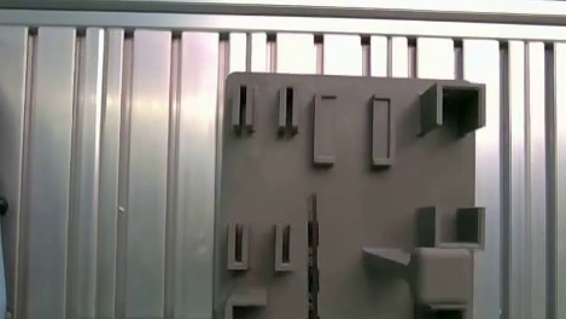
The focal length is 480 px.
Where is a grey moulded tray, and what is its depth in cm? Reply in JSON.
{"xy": [383, 146], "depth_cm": 38.3}
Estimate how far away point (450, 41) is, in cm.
40.3
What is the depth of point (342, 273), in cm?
38.7
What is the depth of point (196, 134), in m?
0.393
